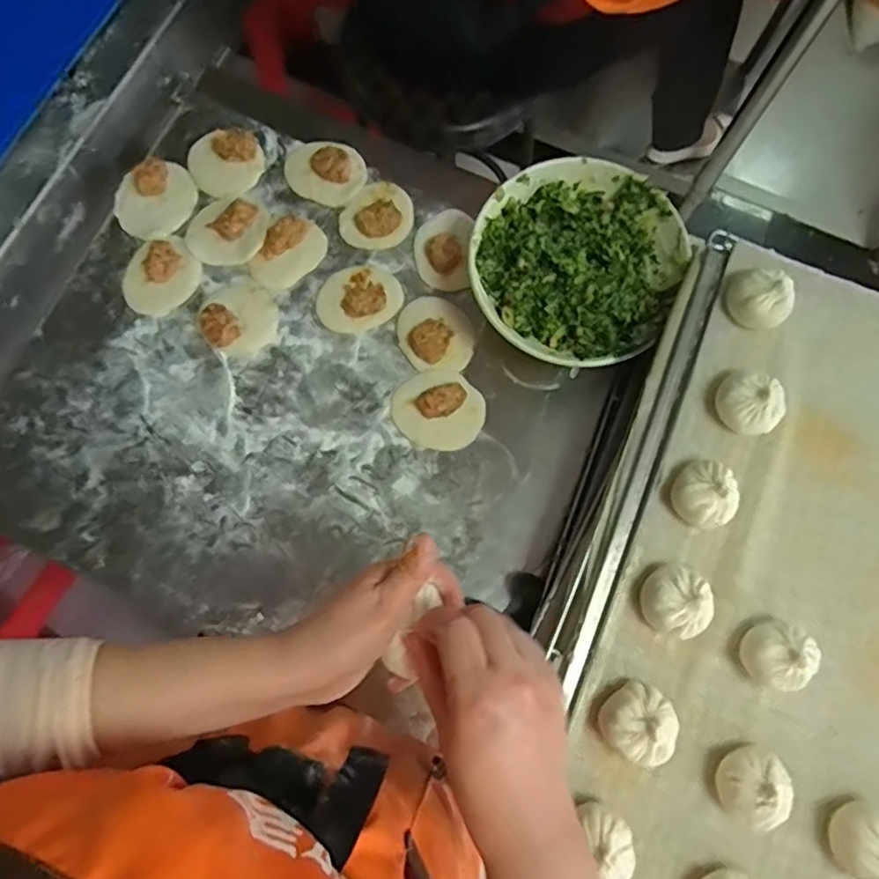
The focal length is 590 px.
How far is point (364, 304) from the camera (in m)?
0.664
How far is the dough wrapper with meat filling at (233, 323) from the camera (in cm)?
66.3
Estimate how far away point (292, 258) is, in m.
0.665
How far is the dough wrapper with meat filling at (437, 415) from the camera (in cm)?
64.8
